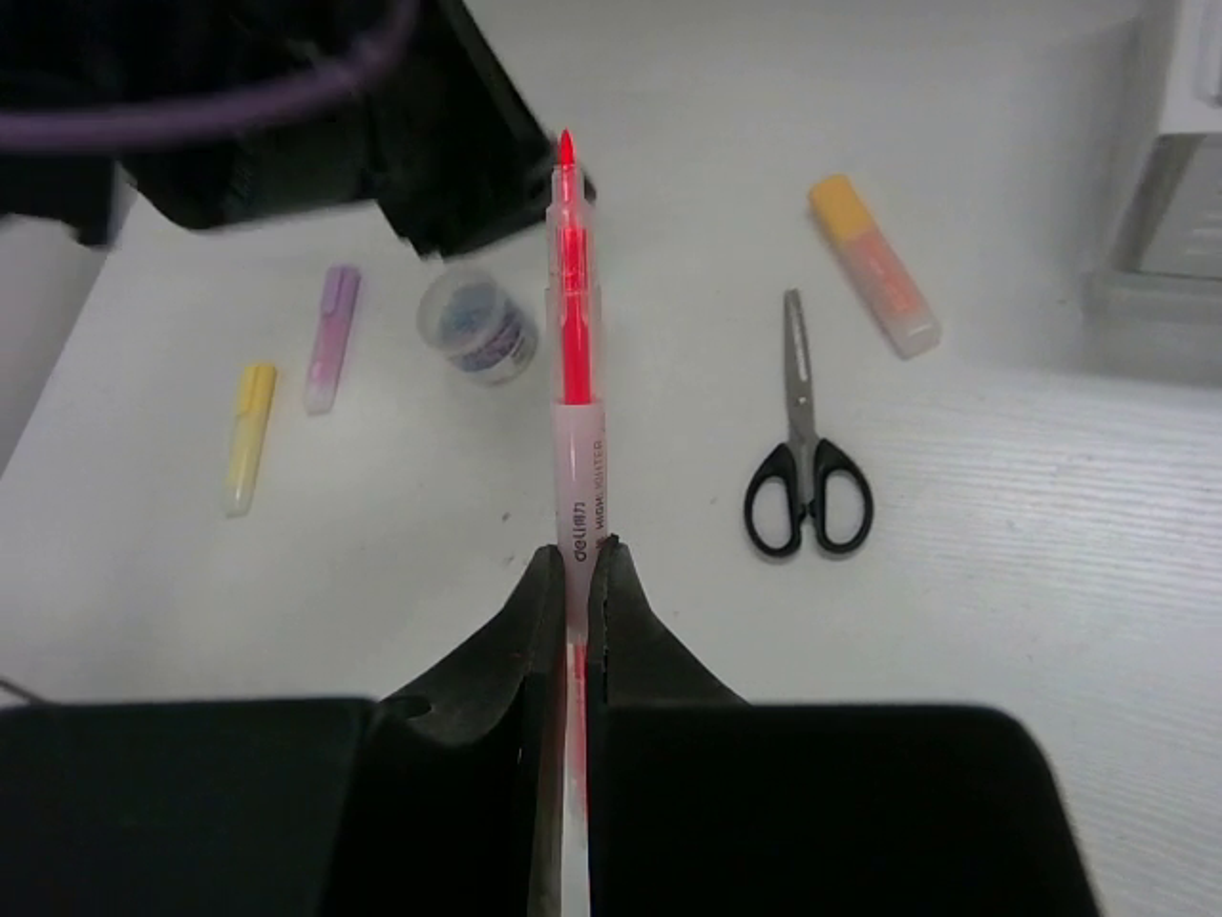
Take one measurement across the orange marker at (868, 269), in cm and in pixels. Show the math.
Actual size: about 2.5 cm
Opposite edges: (852, 280), (894, 254)
Apparent size = sqrt((894 - 852)^2 + (280 - 254)^2) = 49 px
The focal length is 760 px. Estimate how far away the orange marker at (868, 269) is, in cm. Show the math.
Distance = focal length * actual size / apparent size = 760 * 2.5 / 49 = 38.8 cm
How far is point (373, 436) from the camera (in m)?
0.520
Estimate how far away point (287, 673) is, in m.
0.482
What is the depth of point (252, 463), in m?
0.550
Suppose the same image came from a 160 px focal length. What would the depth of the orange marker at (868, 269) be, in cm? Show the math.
Distance = focal length * actual size / apparent size = 160 * 2.5 / 49 = 8.2 cm
